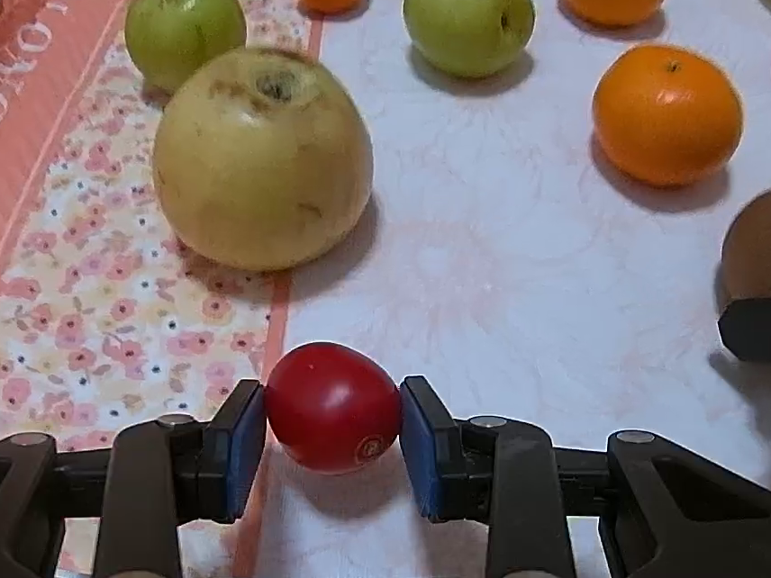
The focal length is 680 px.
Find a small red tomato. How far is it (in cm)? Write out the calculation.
Position in the image: (331, 405)
Endpoints: (281, 358), (378, 455)
Size in pixels = √((378 - 281)² + (455 - 358)²) = 137 px
Physical size ≈ 3.1 cm
Depth = focal length × physical size / size in pixels = 680 × 3.1 / 137 = 15.4 cm
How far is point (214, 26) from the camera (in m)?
0.26
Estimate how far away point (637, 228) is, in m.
0.22
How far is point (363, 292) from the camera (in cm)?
21.5
